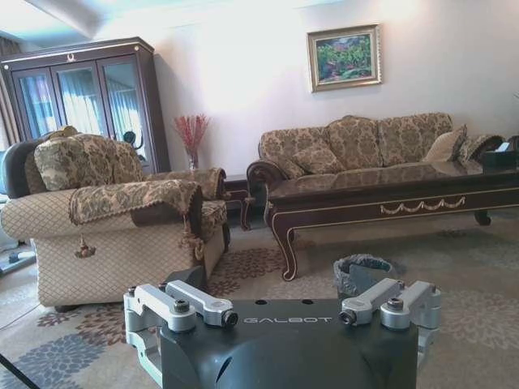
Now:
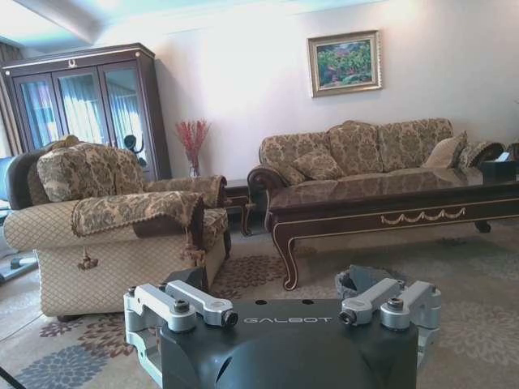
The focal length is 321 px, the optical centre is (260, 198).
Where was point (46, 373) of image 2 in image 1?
[43, 360]
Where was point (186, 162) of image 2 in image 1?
[185, 157]
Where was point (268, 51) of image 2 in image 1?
[267, 46]
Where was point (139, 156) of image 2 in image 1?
[138, 152]
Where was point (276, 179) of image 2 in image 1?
[276, 172]
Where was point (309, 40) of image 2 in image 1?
[308, 34]
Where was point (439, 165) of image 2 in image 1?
[438, 159]
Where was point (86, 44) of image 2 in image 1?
[85, 38]
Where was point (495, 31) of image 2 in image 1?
[495, 25]
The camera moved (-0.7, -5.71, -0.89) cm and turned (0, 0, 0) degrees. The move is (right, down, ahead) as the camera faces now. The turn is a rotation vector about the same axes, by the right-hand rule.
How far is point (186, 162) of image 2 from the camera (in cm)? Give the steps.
Same point in image 1: (185, 157)
Lens distortion: small
Without the rotation = (185, 157) rotated by (0, 0, 0) degrees = (185, 157)
Parallax in y = 157 - 162 = -5 px, too small to triangulate
Depth ≈ 386.2 cm
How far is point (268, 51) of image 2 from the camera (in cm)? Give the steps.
Same point in image 1: (267, 46)
Lens distortion: small
Without the rotation = (267, 46) rotated by (0, 0, 0) degrees = (267, 46)
Parallax in y = 46 - 51 = -5 px, too small to triangulate
Depth ≈ 361.6 cm
